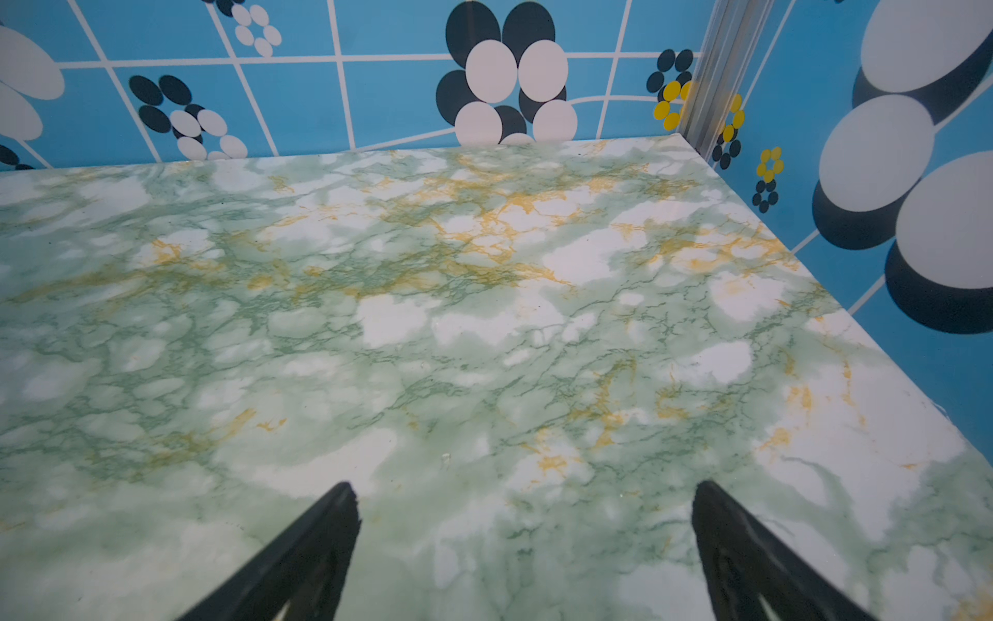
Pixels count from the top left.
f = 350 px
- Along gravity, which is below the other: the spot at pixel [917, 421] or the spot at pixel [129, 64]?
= spot at pixel [917, 421]
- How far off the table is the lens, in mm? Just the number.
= 177
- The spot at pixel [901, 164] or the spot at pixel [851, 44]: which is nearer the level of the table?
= spot at pixel [901, 164]
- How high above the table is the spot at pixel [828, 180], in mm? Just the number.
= 27
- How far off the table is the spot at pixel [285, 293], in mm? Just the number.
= 0
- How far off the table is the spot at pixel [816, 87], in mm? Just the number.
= 77
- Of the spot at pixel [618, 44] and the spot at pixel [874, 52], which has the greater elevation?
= spot at pixel [874, 52]
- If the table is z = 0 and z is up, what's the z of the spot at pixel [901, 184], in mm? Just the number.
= 52
